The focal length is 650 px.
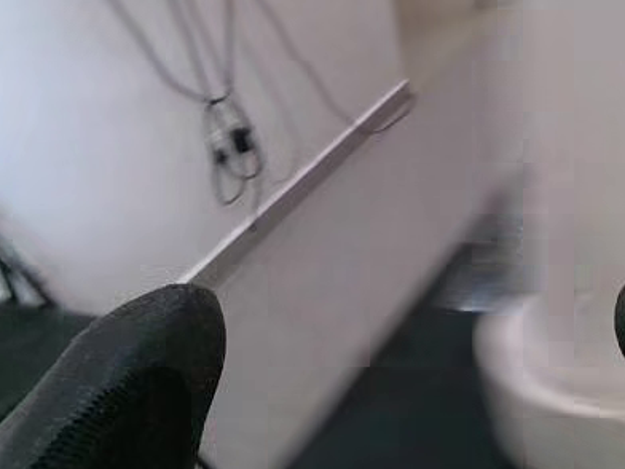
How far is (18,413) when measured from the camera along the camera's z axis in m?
0.071

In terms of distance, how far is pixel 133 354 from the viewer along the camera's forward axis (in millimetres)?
77

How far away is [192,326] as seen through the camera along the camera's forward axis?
3.52 inches

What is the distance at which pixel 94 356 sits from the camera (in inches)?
3.01

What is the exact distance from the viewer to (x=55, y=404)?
7.0cm

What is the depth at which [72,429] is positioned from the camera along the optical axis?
0.067 metres

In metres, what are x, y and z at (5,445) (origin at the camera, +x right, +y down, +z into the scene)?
(-0.029, 0.020, 0.066)

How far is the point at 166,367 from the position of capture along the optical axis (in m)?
0.080

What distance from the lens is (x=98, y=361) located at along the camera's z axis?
76 millimetres

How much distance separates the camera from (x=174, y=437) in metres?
0.081
